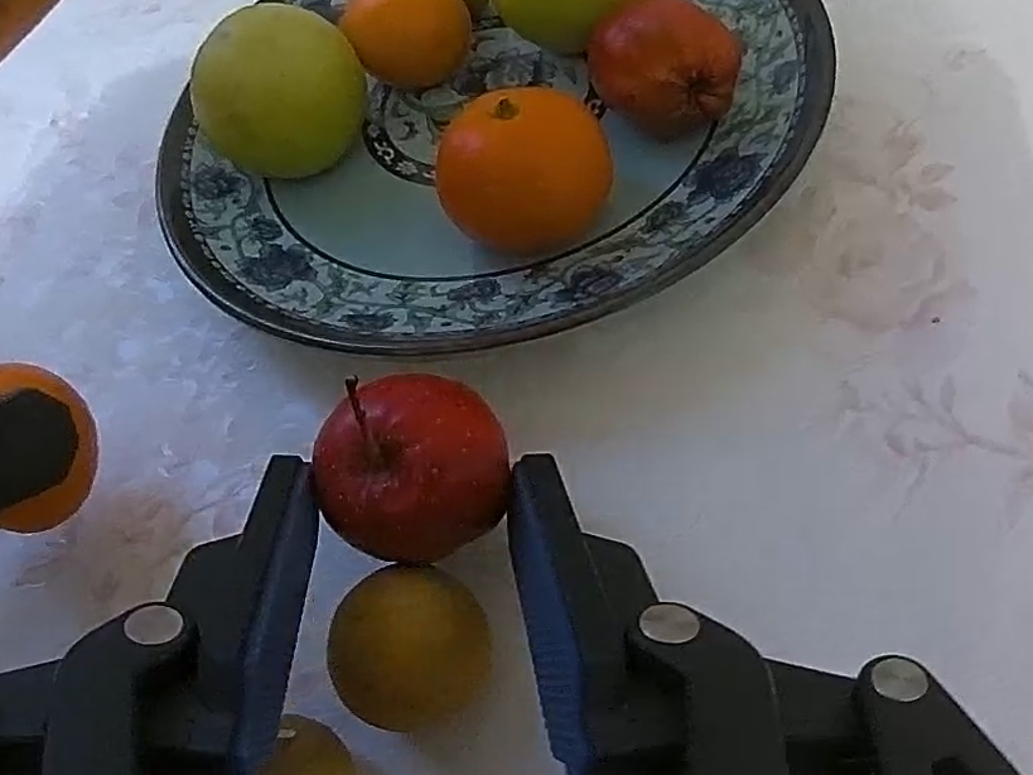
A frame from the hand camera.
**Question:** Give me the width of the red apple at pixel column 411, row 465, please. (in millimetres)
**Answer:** Close to 29 mm.

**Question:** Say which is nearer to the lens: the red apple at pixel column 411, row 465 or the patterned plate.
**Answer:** Should be the red apple.

